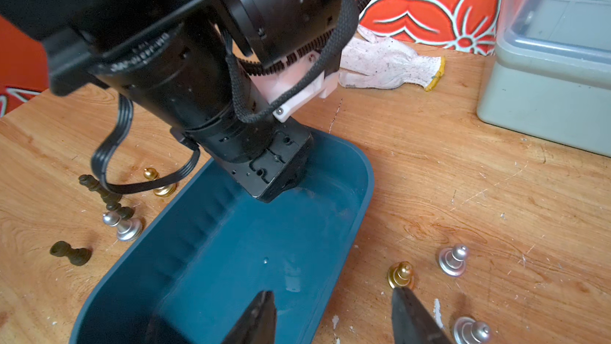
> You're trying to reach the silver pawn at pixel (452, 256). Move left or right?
right
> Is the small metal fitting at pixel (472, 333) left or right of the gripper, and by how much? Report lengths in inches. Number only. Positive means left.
-4.1
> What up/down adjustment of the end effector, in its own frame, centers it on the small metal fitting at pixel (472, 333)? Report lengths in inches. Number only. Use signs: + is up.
-4.2
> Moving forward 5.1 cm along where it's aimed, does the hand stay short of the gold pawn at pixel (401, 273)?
yep
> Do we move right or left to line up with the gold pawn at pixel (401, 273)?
right
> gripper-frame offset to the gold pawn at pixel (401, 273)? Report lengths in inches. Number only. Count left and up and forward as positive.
(-2.2, -3.3, 3.4)
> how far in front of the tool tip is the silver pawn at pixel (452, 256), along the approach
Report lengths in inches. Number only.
4.0
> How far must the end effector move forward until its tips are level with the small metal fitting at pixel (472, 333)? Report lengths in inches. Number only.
2.1
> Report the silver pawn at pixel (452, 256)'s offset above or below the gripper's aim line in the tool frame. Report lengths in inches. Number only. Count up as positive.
-3.2
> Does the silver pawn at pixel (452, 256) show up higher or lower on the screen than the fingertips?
higher
